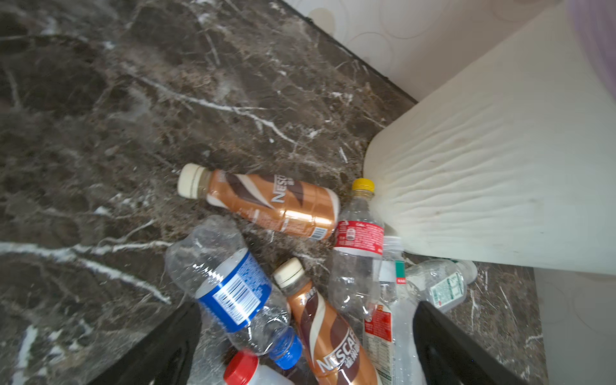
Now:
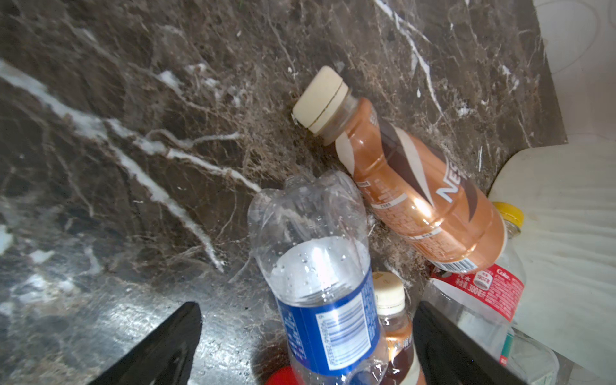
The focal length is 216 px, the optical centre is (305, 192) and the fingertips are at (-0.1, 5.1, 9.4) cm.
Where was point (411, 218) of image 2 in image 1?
[269, 220]
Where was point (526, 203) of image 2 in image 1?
[376, 171]
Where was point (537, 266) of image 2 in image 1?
[396, 208]
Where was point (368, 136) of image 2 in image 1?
[222, 188]
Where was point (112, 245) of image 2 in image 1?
[95, 313]
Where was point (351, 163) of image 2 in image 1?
[224, 206]
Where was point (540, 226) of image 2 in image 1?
[386, 182]
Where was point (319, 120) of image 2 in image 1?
[192, 192]
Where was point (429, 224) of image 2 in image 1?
[280, 219]
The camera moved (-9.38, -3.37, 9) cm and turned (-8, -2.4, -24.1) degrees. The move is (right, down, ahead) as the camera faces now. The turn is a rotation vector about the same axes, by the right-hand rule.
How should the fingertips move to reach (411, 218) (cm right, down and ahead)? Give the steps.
Match in image 1: (269, 220)
Lens distortion: small
With the camera's turn undone = (269, 220) rotated by (8, 2.4, 24.1) degrees = (276, 175)
Parallax in x = 276 − 411 = -135 px
Pixels from centre = 276 − 305 = -29 px
Depth = (focal length × move right − pixels from centre × move ahead) ÷ parallax = (216 × (-9.38) − (-29) × 9) ÷ (-135) = (-2026.08 − (-261)) ÷ (-135) = -1765.08 ÷ (-135) = 13.1 cm
Right of the camera = (x − centre x) × depth ÷ focal length = (411 − 305) × 13.1 ÷ 216 = 6.4 cm
Down from the camera = (y − centre y) × depth ÷ focal length = (218 − 192) × 13.1 ÷ 216 = 1.6 cm
From the fingertips = (right, down, depth) − fingertips = (6.4, 1.6, 13.1) − (-0.1, 5.1, 9.4) = (6.5, -3.5, 3.7) cm
Between the fingers? no
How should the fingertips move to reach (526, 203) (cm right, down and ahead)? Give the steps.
Match in image 1: (376, 171)
Lens distortion: small
With the camera's turn undone = (376, 171) rotated by (8, 2.4, 24.1) degrees = (396, 174)
Parallax in x = 396 − 526 = -130 px
Pixels from centre = 396 − 305 = 91 px
Depth = (focal length × move right − pixels from centre × move ahead) ÷ parallax = (216 × (-9.38) − 91 × 9) ÷ (-130) = (-2026.08 − 819) ÷ (-130) = -2845.08 ÷ (-130) = 21.9 cm
Right of the camera = (x − centre x) × depth ÷ focal length = (526 − 305) × 21.9 ÷ 216 = 22.4 cm
Down from the camera = (y − centre y) × depth ÷ focal length = (203 − 192) × 21.9 ÷ 216 = 1.1 cm
From the fingertips = (right, down, depth) − fingertips = (22.4, 1.1, 21.9) − (-0.1, 5.1, 9.4) = (22.5, -4.0, 12.5) cm
Between the fingers? no
